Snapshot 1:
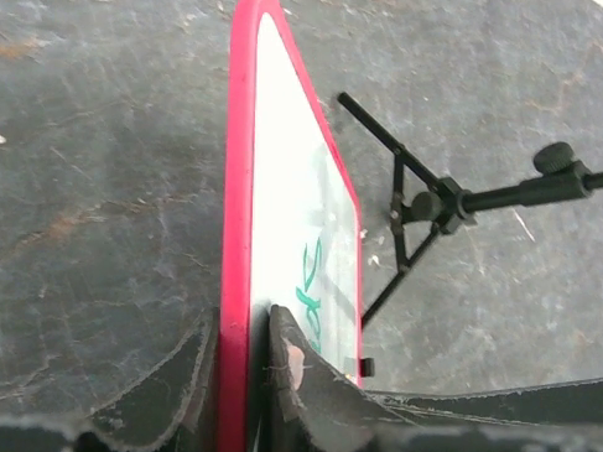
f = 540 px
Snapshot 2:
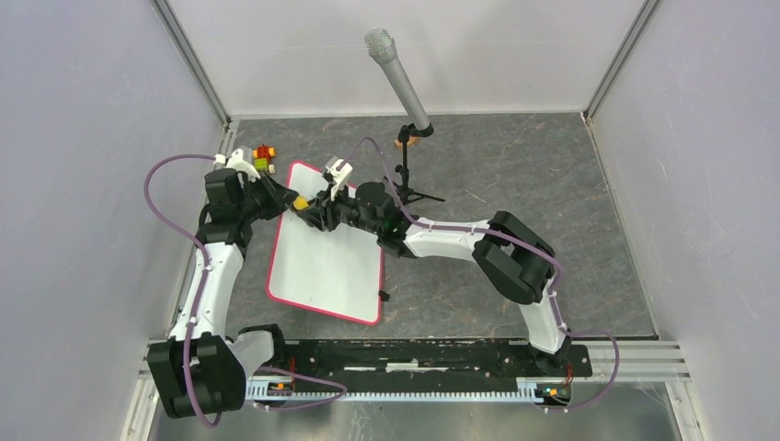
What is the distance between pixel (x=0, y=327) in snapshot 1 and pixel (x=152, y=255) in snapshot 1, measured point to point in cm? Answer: 9 centimetres
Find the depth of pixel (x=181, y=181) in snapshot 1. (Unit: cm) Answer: Roughly 34 centimetres.
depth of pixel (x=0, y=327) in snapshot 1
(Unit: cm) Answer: It's about 26 centimetres away.
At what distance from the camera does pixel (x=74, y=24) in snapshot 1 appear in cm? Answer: Approximately 30 centimetres.
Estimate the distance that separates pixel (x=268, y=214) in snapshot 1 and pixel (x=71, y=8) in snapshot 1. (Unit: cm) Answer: Somewhere around 24 centimetres.
